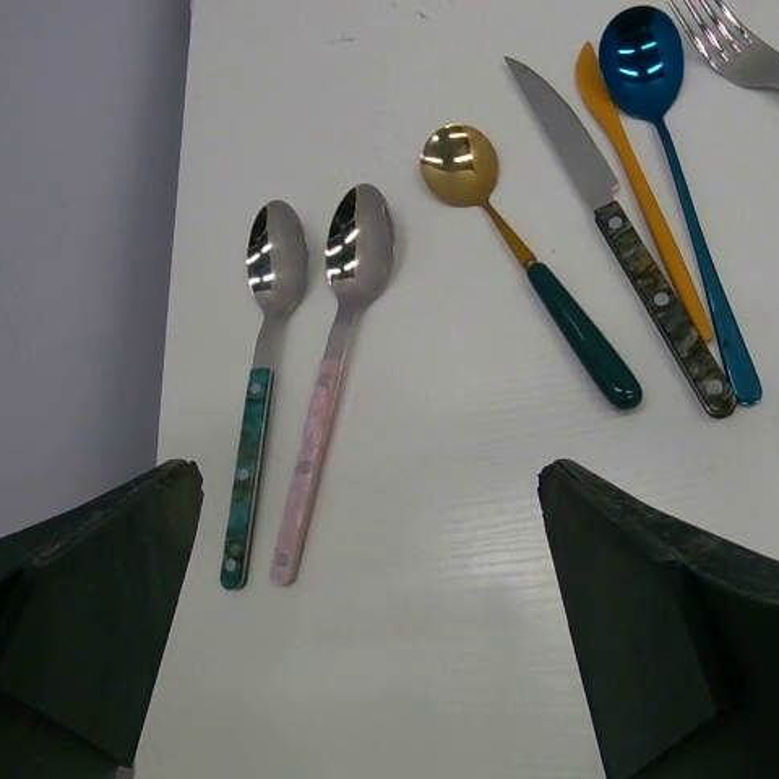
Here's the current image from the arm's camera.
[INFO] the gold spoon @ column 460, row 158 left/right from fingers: right 4 centimetres
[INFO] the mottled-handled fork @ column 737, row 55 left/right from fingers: right 18 centimetres
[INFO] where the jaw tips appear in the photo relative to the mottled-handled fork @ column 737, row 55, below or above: below
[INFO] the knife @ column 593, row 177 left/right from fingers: right 11 centimetres
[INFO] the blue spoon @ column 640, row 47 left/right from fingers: right 13 centimetres
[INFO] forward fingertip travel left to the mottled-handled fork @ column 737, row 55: 25 centimetres
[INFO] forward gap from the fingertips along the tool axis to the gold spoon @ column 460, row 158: 23 centimetres
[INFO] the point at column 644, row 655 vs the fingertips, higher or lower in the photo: lower
